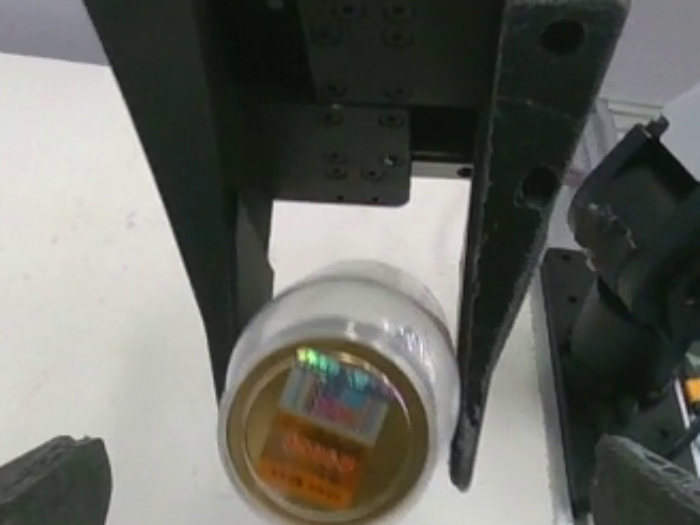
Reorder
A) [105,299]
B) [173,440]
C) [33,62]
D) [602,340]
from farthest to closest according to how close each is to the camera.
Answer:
[33,62], [105,299], [602,340], [173,440]

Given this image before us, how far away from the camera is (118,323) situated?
47.8cm

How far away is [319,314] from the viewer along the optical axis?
0.162 metres

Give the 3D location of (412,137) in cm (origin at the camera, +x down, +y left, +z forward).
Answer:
(-3.1, -1.6, 21.7)

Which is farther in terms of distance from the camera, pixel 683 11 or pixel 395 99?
pixel 683 11

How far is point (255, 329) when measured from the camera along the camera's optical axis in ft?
0.571

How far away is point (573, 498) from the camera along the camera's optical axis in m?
0.425

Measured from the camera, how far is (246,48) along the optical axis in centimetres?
19.3

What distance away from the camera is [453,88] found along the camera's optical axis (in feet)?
0.621

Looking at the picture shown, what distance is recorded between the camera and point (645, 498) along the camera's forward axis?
0.119m

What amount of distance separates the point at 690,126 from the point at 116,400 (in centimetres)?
31.4

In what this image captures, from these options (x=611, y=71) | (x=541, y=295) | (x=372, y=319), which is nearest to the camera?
(x=372, y=319)

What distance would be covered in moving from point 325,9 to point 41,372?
1.101 feet

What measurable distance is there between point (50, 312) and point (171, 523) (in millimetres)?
157

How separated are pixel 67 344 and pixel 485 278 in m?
0.337

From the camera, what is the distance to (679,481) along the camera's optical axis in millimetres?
116

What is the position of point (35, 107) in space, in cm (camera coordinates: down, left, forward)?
(-11.2, 23.0, 62.3)

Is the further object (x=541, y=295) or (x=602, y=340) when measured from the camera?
(x=541, y=295)

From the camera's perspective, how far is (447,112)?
21.1 centimetres

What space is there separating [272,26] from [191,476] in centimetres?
27.8

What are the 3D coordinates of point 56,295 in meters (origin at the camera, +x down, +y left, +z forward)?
(0.020, 0.172, 0.488)

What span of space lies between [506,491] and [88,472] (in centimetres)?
32.3
